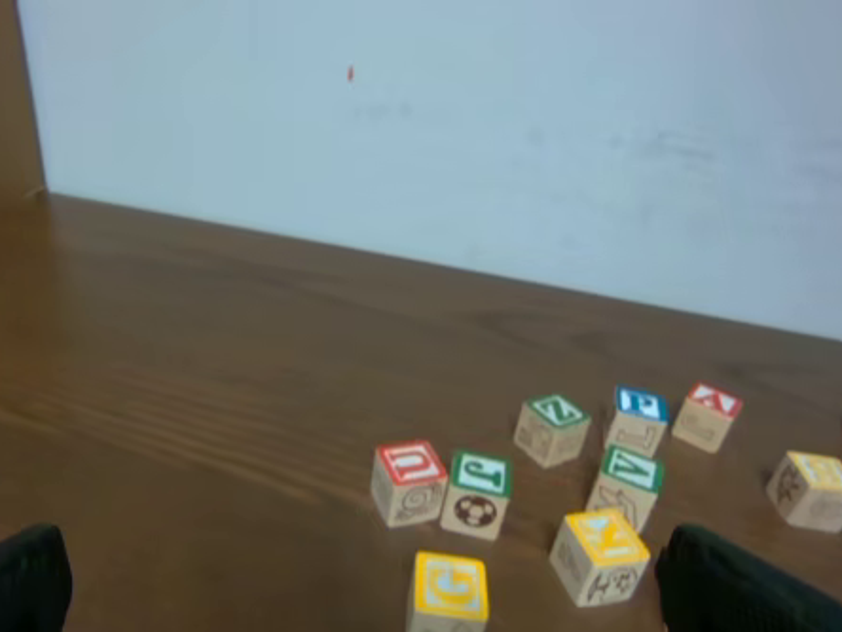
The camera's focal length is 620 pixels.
Q: lateral offset of the blue-lettered cube located at [640, 424] from the end effector's fingertips. In m, please. Round it. Answer: Right: 0.17m
What is the depth gap between the gripper fingertips and the blue-lettered cube located at [640, 424], along the approach direction only? In m, please. Round it. Answer: Around 0.24m
